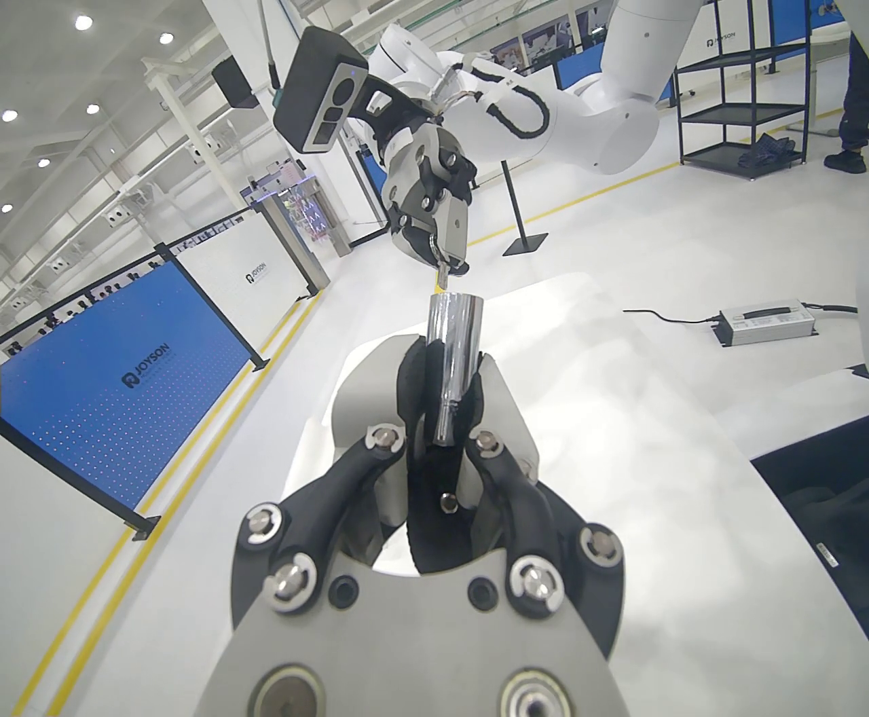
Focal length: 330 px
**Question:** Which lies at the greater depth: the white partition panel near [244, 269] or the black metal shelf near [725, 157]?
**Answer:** The white partition panel.

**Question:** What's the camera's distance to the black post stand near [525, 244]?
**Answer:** 96.6 inches.

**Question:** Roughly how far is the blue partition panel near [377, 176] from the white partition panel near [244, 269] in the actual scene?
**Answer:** 113.1 inches.

